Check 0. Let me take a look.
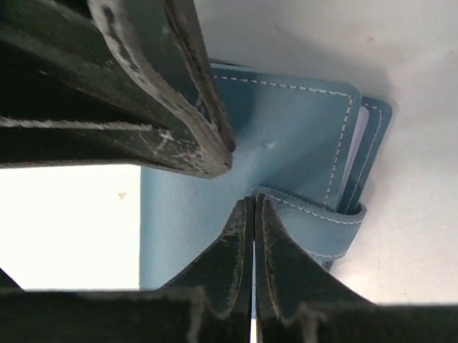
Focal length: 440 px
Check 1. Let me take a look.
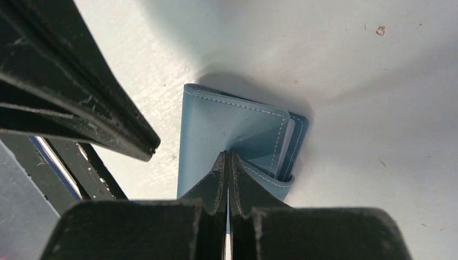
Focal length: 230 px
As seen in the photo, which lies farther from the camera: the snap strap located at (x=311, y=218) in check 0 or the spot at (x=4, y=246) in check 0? The spot at (x=4, y=246) in check 0 lies farther out.
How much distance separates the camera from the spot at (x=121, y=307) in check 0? It's roughly 3.4 centimetres from the lens.
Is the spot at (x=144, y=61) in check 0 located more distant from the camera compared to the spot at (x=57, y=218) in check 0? no
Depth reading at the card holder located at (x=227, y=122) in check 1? The depth is 14.6 centimetres.
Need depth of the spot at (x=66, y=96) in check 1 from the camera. Roughly 7.5 centimetres.
